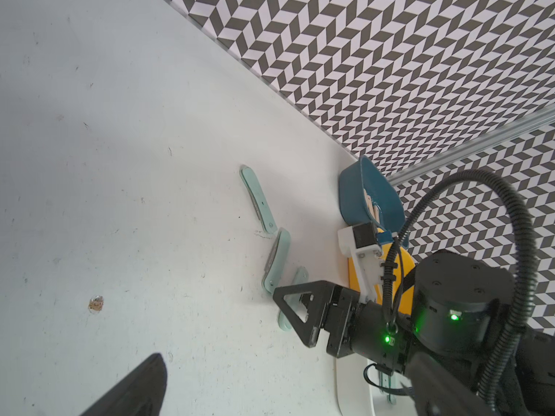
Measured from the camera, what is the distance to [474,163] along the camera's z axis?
772mm

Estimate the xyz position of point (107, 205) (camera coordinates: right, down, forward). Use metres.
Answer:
(-0.157, -0.001, 0.228)

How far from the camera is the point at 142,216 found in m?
0.25

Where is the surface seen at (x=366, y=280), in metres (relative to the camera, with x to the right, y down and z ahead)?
(0.112, 0.086, 0.305)

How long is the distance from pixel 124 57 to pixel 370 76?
0.46 meters

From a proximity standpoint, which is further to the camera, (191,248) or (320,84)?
(320,84)

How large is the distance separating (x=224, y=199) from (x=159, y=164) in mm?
89

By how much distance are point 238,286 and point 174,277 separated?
0.08m

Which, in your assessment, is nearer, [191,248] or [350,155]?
[191,248]

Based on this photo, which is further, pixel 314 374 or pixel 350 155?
pixel 350 155

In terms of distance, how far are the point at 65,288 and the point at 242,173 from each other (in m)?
0.23

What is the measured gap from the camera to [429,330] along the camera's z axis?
19.3cm

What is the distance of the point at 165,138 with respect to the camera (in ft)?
0.97

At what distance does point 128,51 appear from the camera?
0.30 meters

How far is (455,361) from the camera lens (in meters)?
0.19

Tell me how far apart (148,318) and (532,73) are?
0.84 meters

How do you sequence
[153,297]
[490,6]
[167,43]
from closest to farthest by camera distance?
[153,297], [167,43], [490,6]

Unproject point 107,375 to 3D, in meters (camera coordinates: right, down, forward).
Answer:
(-0.135, 0.124, 0.189)

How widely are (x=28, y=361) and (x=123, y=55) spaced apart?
290 mm

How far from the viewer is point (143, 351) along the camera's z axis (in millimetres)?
211

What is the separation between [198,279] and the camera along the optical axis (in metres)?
0.27

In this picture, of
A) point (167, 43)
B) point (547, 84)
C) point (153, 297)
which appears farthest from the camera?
point (547, 84)

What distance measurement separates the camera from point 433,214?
841 millimetres
